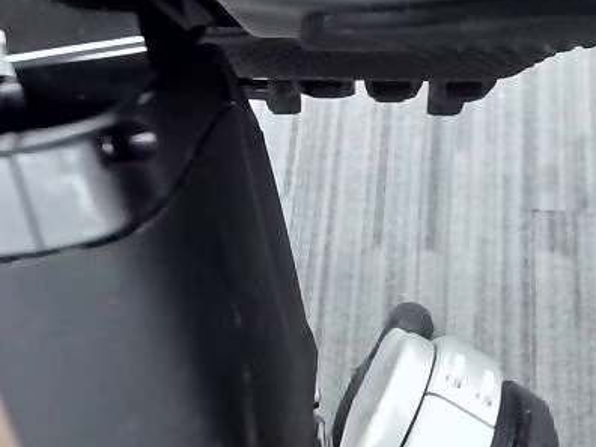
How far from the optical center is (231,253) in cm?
6.3

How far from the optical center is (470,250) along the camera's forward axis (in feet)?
1.955

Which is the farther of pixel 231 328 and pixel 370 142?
pixel 370 142

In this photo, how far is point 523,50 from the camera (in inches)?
2.32

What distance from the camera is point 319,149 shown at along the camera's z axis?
679mm

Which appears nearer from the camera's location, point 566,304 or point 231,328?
point 231,328

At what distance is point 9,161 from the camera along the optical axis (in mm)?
46

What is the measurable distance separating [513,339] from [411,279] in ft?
0.471

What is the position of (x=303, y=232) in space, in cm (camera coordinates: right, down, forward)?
(0.8, 1.3, 66.9)

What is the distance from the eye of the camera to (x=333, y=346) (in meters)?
0.634

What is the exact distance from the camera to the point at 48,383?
0.056 meters

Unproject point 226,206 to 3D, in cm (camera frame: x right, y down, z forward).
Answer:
(-1.0, -0.2, 6.2)

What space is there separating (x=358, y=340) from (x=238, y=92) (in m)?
0.592

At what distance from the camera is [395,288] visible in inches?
24.38

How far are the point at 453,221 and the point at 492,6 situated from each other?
0.589m

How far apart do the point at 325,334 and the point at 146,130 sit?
2.012ft

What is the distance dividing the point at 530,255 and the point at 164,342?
23.84 inches

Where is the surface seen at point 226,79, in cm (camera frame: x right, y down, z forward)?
(-1.0, -2.1, 6.6)

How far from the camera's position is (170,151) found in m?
0.053

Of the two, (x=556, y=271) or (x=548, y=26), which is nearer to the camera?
(x=548, y=26)
